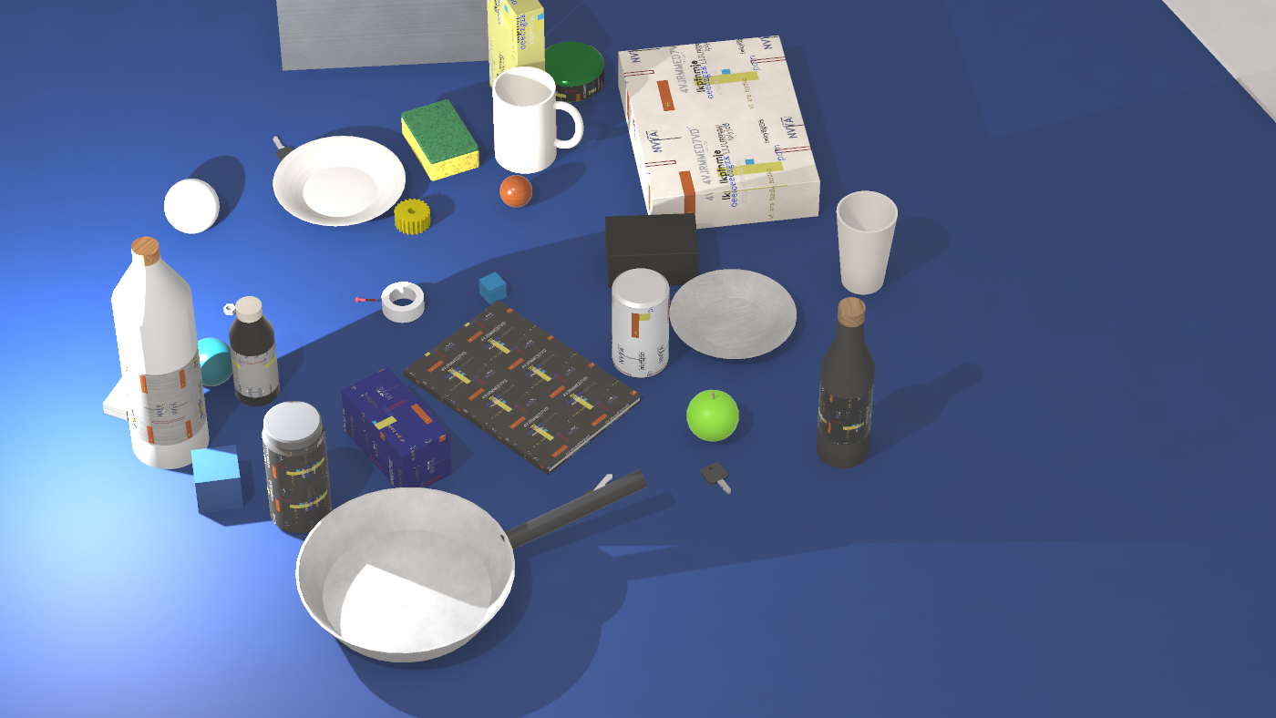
Operator: depth from camera for the plate seen at [339, 180]
Report lengths in m.
Robot: 4.41
Operator: how far is the surface at [433, 129] from the plate seen at [339, 180] in real life
Report lengths in m.
Robot: 0.13
Operator: How far back from the lens is the can seen at [575, 70] in m?
Robot: 4.51
Operator: For this image, determine the depth of the book seen at [522, 386]. Report lengths in m.
Robot: 4.16
Operator: From where this photo was taken, how far away is the cup seen at [865, 240] in m?
Robot: 4.20
Operator: Give the depth of the surface at [366, 156] relative to the camera. Report lengths in m.
Robot: 4.43
